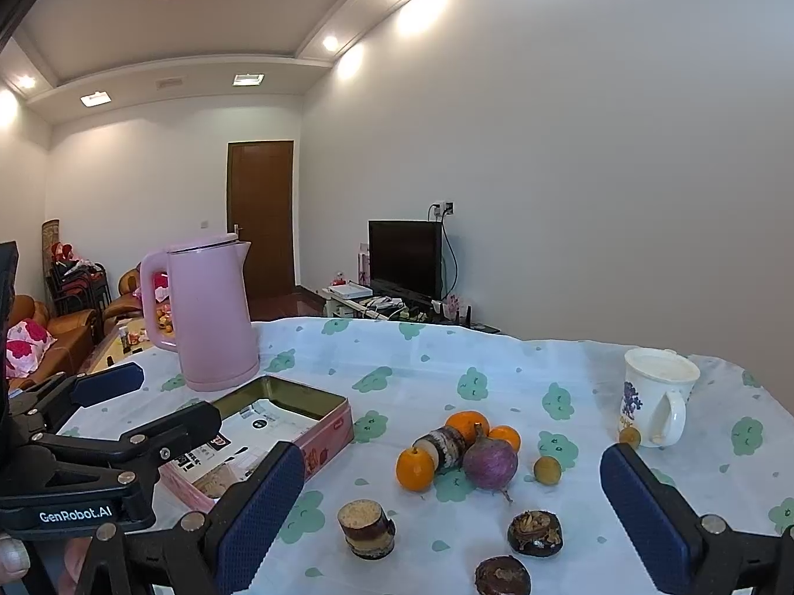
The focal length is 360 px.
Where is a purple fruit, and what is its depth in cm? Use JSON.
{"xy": [490, 464], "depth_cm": 30.1}
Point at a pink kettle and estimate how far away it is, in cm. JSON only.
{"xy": [210, 313], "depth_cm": 44.2}
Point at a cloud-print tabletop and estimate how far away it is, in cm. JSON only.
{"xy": [424, 372], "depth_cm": 53.0}
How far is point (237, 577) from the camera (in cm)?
6.0
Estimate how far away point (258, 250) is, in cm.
389.3
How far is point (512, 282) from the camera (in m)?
1.721
